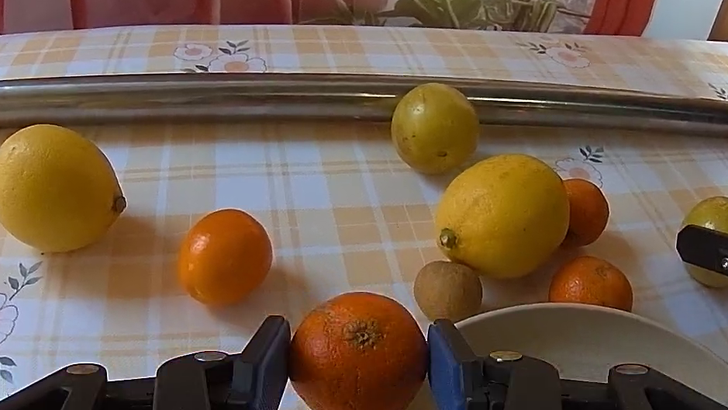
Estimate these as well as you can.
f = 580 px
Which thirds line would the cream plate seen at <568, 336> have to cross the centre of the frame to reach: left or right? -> left
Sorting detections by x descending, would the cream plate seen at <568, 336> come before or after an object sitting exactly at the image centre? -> before
